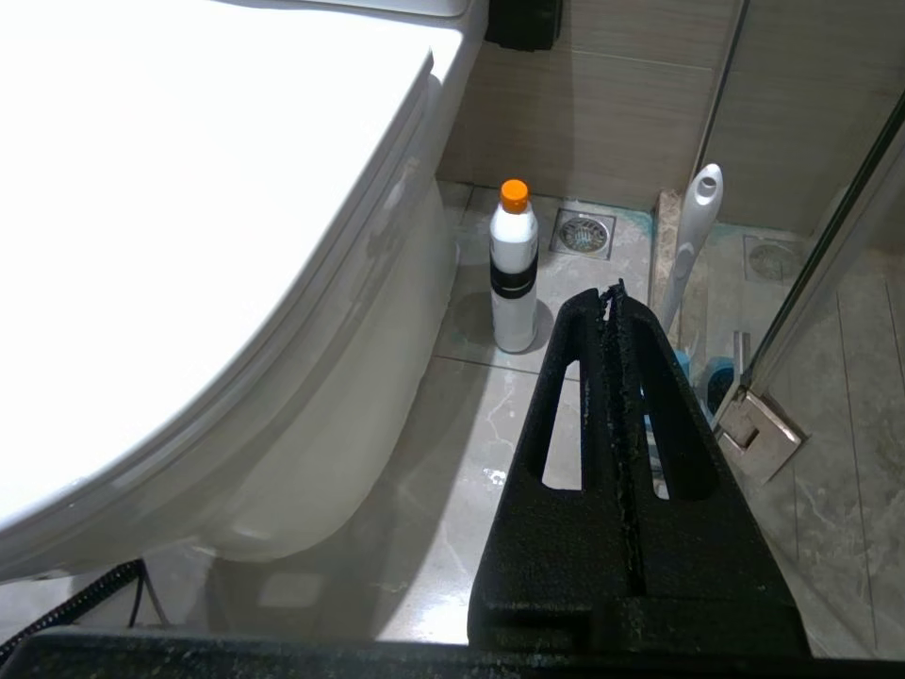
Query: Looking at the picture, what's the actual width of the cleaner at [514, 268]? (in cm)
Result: 5.9 cm
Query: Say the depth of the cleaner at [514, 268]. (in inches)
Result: 29.2 in
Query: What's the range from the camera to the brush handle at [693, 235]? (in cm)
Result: 49.3 cm
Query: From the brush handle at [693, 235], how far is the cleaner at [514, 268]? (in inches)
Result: 11.6 in
